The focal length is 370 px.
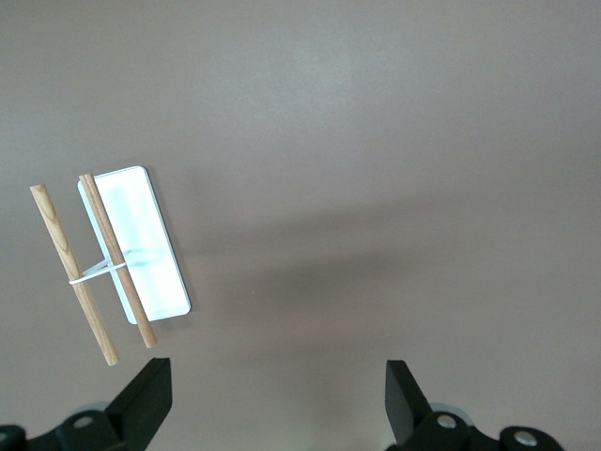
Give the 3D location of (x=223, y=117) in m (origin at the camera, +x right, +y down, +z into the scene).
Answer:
(-0.113, -0.156, 0.509)

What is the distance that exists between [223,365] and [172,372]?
9.2 centimetres

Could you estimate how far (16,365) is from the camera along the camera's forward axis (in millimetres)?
623

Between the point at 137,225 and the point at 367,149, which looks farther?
the point at 137,225

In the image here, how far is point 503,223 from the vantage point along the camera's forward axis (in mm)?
530

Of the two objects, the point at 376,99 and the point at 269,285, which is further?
the point at 269,285

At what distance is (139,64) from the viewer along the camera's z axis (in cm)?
49.5

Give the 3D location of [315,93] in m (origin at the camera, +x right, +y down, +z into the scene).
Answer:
(0.016, -0.186, 0.496)

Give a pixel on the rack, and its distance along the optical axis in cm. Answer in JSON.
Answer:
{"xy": [131, 244], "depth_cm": 55.7}

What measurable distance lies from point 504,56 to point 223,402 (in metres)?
0.68

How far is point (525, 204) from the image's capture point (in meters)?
0.52

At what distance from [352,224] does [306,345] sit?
0.21 m

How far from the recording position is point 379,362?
0.59m

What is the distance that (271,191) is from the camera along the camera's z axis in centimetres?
53.2

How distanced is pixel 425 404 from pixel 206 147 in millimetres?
474

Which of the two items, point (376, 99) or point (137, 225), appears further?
point (137, 225)

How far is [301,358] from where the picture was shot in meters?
0.60

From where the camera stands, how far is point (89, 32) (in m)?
0.49
